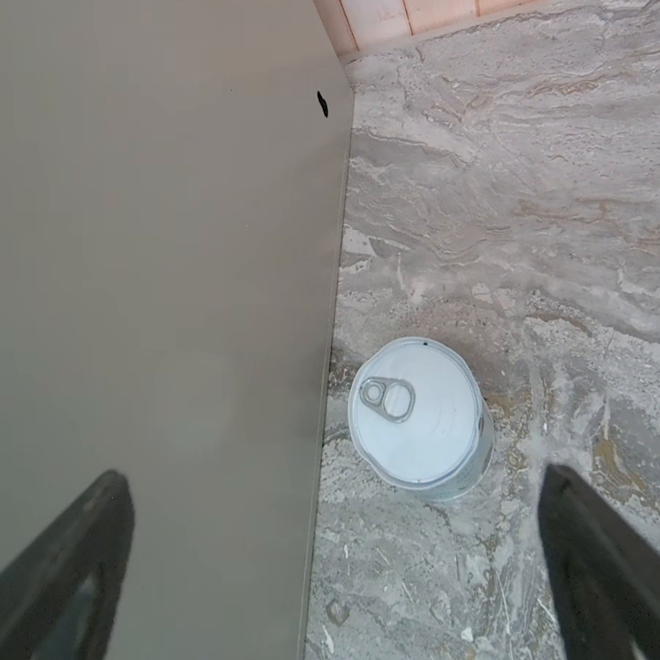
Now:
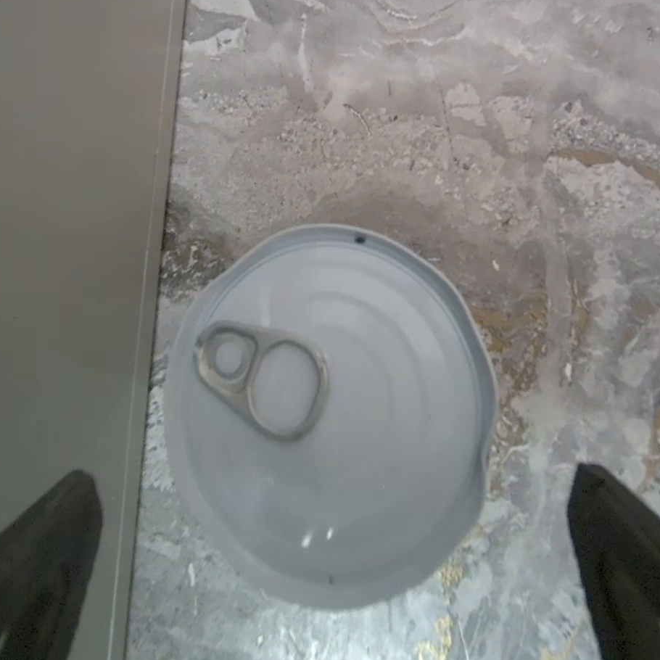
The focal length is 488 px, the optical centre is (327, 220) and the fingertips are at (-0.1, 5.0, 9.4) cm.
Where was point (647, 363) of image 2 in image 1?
[586, 421]
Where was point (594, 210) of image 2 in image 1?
[551, 343]
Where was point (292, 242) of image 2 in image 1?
[398, 345]
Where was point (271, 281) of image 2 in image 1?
[390, 359]
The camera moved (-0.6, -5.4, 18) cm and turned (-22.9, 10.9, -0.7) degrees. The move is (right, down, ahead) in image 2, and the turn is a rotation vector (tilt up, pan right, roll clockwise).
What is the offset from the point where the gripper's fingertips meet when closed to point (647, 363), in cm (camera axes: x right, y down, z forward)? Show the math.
Match in image 1: (586, 421)
Lens distortion: small
With the camera's turn undone = (586, 421) rotated by (22.9, -10.9, 0.7) degrees = (461, 211)
Shift in x = 461 - 647 = -186 px
Pixels from centre = 461 - 327 = 134 px
Depth = (focal length * move right - pixels from centre * move ahead) / shift = (488 * (-0.6) - 134 * 18) / (-186) = (-292.8 - 2412) / (-186) = -2704.8 / (-186) = 14.5 cm
Right of the camera: about 9.6 cm
Down from the camera: about 4.0 cm
Offset = (right, down, depth) - fingertips = (9.6, 4.0, 14.5) - (-0.1, 5.0, 9.4) = (9.7, -1.0, 5.1) cm
Would closing now pinch that exact spot? no
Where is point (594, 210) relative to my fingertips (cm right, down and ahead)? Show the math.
Match in image 1: (551, 343)
Lens distortion: small
With the camera's turn undone = (551, 343) rotated by (22.9, -10.9, 0.7) degrees = (442, 145)
Shift in x = 442 - 594 = -152 px
Pixels from centre = 442 - 327 = 115 px
Depth = (focal length * move right - pixels from centre * move ahead) / shift = (488 * (-0.6) - 115 * 18) / (-152) = (-292.8 - 2070) / (-152) = -2362.8 / (-152) = 15.5 cm
Right of the camera = (x - centre x) * depth / focal length = (594 - 327) * 15.5 / 488 = 8.5 cm
Down from the camera = (y - centre y) * depth / focal length = (210 - 220) * 15.5 / 488 = -0.3 cm
Offset = (right, down, depth) - fingertips = (8.5, -0.3, 15.5) - (-0.1, 5.0, 9.4) = (8.6, -5.3, 6.1) cm
Would closing now pinch that exact spot? no
